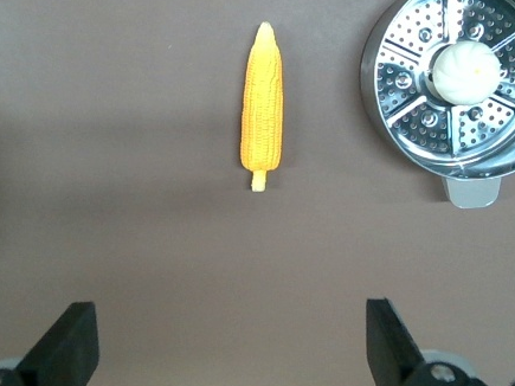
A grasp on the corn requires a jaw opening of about 5.0 centimetres.
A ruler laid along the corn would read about 20.6 centimetres.
